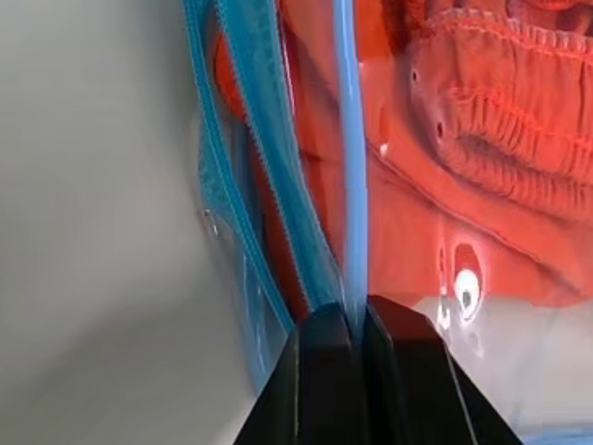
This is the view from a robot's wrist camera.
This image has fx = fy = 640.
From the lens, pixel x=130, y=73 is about 11.4 cm away.
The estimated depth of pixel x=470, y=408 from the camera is 6.6 cm.
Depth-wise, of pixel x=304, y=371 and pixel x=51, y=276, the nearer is pixel x=304, y=371.
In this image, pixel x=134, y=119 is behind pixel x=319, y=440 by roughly 5.3 cm.
